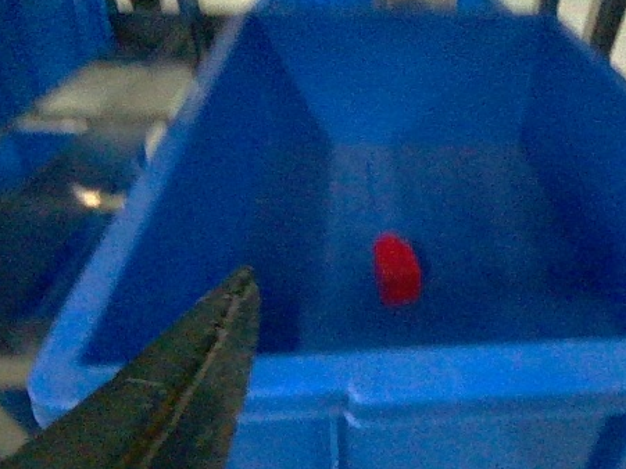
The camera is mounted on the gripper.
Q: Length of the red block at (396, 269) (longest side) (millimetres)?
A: 62
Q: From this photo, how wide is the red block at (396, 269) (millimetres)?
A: 37
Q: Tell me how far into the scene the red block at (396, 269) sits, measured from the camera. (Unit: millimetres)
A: 450
